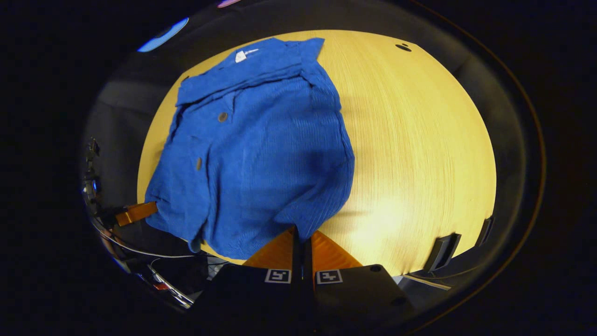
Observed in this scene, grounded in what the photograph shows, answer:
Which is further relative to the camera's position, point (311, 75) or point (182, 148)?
point (182, 148)

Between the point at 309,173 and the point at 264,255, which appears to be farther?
the point at 309,173

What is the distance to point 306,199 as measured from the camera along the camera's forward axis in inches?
7.01

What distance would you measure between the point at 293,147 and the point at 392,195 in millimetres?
151

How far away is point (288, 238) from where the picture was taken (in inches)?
4.81

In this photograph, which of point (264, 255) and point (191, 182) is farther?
point (191, 182)

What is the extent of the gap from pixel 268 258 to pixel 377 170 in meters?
0.168

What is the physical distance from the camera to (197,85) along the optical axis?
0.283 meters

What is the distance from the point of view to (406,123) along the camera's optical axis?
176 millimetres

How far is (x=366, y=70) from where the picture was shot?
210 mm

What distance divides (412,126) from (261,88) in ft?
0.903

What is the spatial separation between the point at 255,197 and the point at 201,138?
0.182 metres

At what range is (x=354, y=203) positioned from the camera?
17.6 centimetres

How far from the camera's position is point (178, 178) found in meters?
0.226

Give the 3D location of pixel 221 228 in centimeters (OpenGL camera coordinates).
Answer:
(-12.2, -10.1, -19.3)

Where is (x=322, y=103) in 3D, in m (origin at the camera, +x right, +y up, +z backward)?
(0.033, 0.113, -0.194)

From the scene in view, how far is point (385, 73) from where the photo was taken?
0.201 meters

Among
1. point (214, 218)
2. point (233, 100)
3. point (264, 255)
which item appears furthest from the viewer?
point (233, 100)

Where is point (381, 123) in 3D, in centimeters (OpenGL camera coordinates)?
(12.1, 8.0, -18.5)

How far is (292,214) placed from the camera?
17.5 cm

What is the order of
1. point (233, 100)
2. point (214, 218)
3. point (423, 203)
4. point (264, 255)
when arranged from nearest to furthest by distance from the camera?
point (264, 255), point (423, 203), point (214, 218), point (233, 100)

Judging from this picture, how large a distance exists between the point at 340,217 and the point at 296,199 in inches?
2.43

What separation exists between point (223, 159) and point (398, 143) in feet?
0.857
